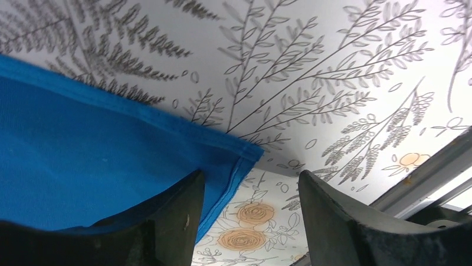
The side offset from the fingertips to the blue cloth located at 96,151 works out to 0.081 m left.
